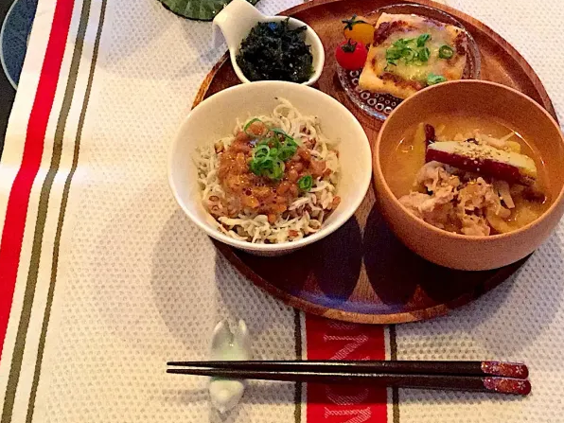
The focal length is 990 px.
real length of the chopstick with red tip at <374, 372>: 21.9cm
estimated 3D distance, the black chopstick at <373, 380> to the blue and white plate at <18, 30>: 38.4cm
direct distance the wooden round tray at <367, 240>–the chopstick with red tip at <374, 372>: 8.5cm
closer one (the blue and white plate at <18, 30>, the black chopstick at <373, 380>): The black chopstick
